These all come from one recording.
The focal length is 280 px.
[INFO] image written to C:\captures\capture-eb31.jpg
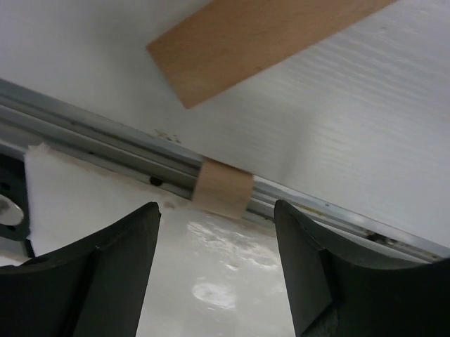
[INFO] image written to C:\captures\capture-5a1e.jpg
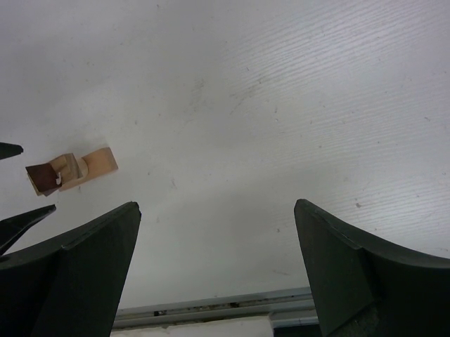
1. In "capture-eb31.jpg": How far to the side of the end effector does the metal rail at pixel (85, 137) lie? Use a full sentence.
The lateral move that lines the hand up with the metal rail at pixel (85, 137) is 81mm left.
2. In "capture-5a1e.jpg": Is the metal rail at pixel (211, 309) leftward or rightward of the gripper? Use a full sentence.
With respect to the fingers, the metal rail at pixel (211, 309) is located on the left.
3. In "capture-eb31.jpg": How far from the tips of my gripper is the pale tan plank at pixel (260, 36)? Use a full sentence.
The distance separating the pale tan plank at pixel (260, 36) from the fingertips is 86mm.
